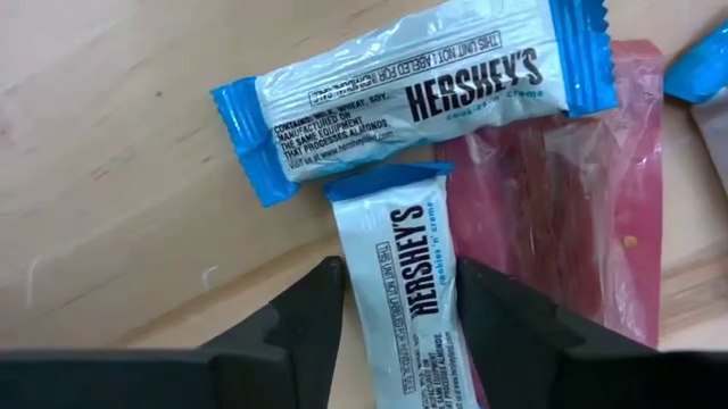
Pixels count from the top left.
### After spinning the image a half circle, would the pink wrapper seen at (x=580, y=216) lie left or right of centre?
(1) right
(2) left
(2) left

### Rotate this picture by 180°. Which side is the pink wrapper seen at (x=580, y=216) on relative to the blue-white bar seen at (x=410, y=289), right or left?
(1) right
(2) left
(2) left

